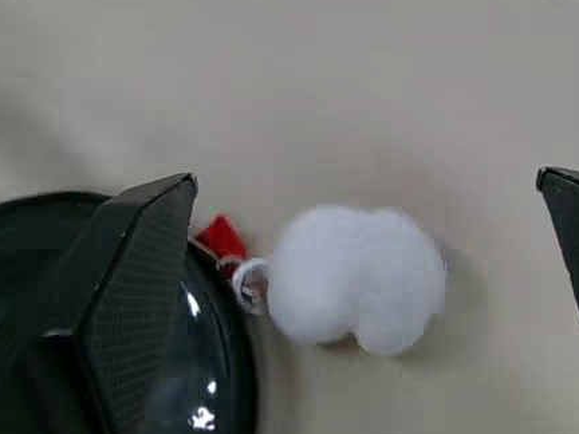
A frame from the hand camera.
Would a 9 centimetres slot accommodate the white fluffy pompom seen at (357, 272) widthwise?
Yes
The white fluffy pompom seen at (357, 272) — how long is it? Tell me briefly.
Roughly 6.4 centimetres.
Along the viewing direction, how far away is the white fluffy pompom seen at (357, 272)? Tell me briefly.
Roughly 18.7 centimetres from the viewpoint.
